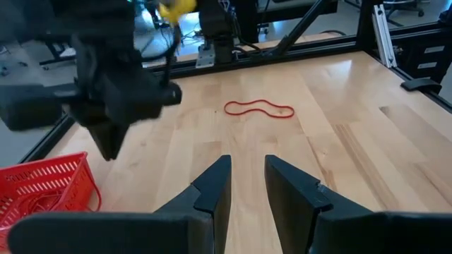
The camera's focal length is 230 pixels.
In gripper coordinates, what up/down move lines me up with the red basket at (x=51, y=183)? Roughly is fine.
down 14 centimeters
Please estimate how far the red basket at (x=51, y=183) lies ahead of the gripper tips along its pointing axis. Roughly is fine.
20 centimeters
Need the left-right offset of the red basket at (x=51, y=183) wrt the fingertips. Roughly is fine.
left 28 centimeters
